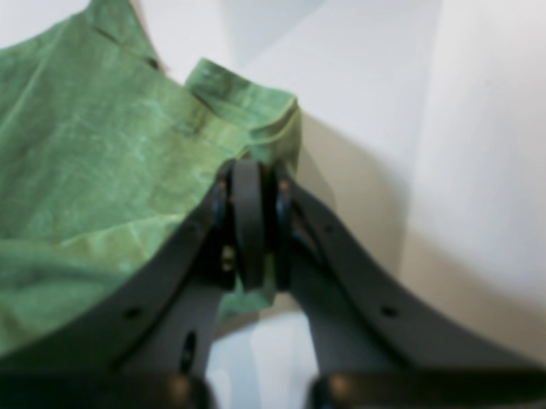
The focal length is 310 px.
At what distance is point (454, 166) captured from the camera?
0.204 metres

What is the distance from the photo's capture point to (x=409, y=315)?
5.8 centimetres

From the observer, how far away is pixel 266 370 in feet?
0.588

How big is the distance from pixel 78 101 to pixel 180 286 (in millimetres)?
151

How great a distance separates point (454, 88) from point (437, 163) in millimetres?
53

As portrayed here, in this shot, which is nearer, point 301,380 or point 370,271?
point 370,271

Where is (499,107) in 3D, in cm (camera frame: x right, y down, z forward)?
(15.0, -6.5, 21.1)

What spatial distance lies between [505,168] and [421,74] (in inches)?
3.27

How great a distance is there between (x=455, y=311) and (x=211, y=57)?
0.218m

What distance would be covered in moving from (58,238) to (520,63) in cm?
31.0

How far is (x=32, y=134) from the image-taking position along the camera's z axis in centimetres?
16.1

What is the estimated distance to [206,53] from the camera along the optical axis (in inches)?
7.47

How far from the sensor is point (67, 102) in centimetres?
16.5

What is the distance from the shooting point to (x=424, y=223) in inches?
7.80

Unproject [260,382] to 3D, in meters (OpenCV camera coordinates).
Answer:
(-0.008, 0.102, 0.179)

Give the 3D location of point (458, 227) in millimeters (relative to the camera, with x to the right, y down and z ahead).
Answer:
(117, 15, 201)

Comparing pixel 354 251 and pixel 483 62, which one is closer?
pixel 354 251

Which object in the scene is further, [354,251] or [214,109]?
[214,109]

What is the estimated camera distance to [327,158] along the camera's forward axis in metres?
0.194

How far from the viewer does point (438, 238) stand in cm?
19.8

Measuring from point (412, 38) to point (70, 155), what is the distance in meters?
0.222
